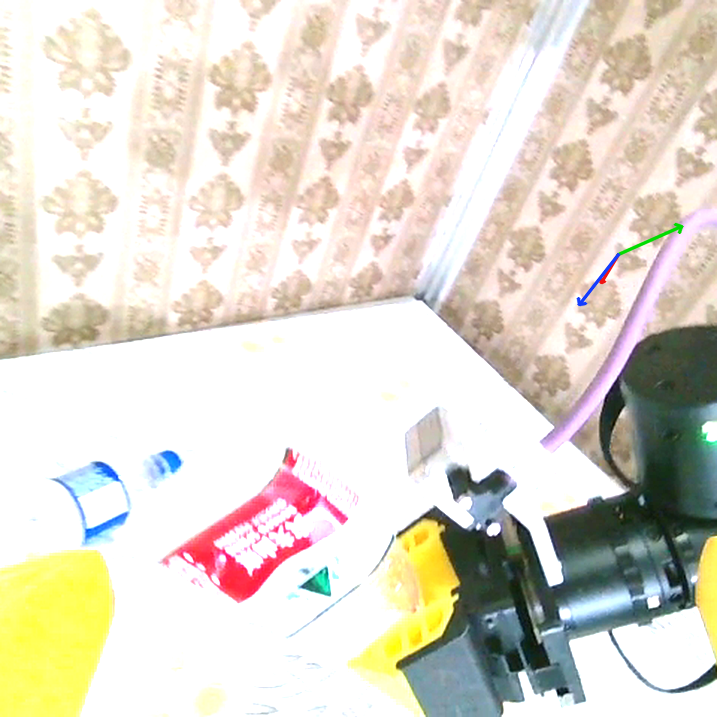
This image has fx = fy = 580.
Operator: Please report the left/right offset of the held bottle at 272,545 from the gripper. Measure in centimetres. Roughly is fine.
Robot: I'd say 5 cm left.
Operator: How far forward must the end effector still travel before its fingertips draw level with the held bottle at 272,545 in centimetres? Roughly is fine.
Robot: Something like 11 cm.
